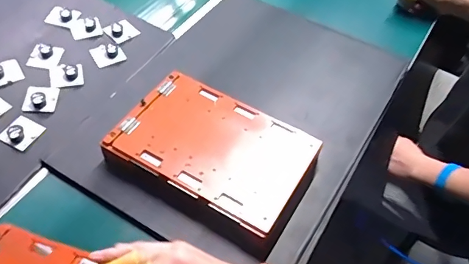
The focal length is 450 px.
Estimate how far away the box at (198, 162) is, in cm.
62.0
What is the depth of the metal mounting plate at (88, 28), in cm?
78.4
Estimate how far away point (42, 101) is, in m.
0.673
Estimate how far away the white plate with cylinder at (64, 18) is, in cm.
79.6
